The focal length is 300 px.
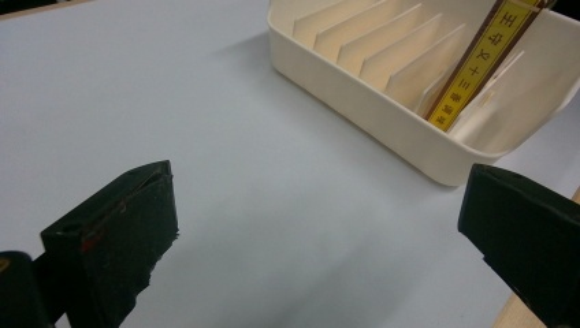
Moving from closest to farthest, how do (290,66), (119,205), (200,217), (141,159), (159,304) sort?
(119,205) < (159,304) < (200,217) < (141,159) < (290,66)

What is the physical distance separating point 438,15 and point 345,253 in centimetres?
23.5

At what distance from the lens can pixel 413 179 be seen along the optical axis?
23.4cm

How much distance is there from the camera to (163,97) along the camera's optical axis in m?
0.268

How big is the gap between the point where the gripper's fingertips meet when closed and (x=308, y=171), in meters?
0.118

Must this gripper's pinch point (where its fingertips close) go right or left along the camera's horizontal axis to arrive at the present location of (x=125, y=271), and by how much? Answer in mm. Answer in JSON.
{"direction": "left", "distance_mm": 48}

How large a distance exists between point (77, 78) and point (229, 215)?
20.6cm

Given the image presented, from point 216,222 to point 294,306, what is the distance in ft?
0.240

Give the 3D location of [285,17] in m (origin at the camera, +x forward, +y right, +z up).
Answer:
(0.278, -0.003, 0.138)

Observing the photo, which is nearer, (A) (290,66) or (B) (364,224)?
(B) (364,224)

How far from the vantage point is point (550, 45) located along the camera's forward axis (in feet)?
0.764

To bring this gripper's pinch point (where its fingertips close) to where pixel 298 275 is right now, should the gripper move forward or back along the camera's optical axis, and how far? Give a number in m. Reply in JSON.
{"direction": "forward", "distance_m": 0.069}

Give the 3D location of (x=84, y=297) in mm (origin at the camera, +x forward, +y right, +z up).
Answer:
(57, -40, -26)

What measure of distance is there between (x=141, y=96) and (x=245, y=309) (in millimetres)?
205

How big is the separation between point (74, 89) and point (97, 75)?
25 millimetres

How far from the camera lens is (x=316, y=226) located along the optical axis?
20.3 centimetres

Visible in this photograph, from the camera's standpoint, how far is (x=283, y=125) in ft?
0.849

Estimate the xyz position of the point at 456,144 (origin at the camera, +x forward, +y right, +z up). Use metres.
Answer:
(0.188, 0.107, 0.012)

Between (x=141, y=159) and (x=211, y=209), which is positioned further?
(x=141, y=159)

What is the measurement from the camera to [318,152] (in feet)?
0.797

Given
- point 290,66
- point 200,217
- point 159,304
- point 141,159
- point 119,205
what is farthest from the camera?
point 290,66

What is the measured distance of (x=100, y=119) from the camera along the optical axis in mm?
245

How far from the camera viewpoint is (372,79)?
241 millimetres

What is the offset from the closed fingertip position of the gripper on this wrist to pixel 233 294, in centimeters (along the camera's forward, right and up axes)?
(5.9, -4.3, -7.0)

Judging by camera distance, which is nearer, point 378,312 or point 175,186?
point 378,312

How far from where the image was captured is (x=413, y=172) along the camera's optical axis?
0.237 meters

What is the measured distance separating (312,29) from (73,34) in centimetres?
25.8
